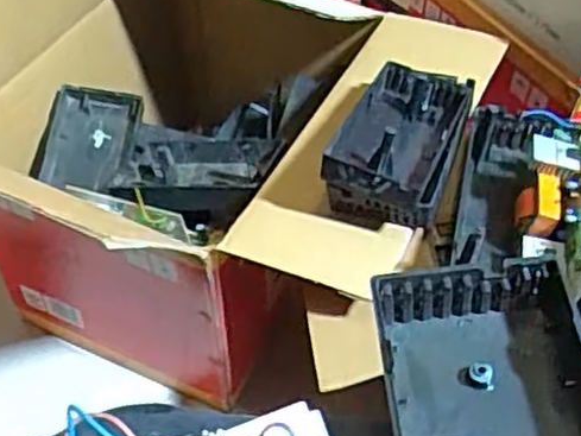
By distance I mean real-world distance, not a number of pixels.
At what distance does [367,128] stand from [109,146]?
0.320 metres

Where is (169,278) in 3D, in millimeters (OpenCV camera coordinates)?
(-108, 54, 715)

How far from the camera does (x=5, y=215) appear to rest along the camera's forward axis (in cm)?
79.3

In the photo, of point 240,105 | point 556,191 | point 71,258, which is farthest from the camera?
point 240,105

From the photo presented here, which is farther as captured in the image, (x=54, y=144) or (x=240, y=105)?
(x=240, y=105)

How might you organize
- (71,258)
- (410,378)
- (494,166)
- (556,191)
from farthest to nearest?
(71,258) → (494,166) → (556,191) → (410,378)

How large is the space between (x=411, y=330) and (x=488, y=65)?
0.516 m

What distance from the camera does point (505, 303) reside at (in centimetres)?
34.7

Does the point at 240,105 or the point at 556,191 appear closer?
the point at 556,191

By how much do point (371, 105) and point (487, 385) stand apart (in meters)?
0.399

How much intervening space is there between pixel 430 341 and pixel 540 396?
0.168 ft

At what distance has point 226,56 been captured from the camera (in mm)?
963

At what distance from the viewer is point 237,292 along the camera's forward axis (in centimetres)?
81.9

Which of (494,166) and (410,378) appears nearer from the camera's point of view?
(410,378)

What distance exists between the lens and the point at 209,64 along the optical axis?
98.2 centimetres

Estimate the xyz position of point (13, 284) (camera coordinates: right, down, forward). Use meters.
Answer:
(-0.304, 0.073, 0.887)

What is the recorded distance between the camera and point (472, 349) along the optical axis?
0.338 m

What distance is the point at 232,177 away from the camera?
2.672 feet

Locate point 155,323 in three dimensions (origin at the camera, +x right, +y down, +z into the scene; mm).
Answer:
(-134, 105, 796)

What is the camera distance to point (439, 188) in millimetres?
629

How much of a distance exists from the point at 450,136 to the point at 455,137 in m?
0.013

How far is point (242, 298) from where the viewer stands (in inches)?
32.34

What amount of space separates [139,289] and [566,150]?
410mm
